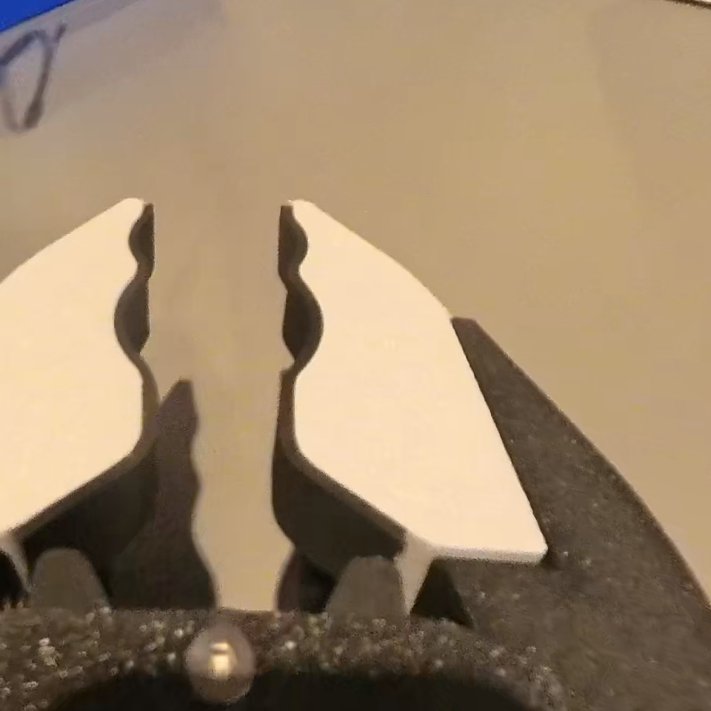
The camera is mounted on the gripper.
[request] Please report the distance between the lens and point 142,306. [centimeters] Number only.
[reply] 9.9
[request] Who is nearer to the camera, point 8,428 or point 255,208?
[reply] point 8,428
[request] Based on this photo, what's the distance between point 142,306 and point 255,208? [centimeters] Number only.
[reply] 17.5
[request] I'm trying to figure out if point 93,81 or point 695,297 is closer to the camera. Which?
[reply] point 695,297
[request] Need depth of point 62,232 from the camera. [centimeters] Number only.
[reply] 26.2
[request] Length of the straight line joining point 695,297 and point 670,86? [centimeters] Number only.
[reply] 12.8
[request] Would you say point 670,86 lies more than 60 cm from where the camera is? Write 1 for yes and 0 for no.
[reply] 0
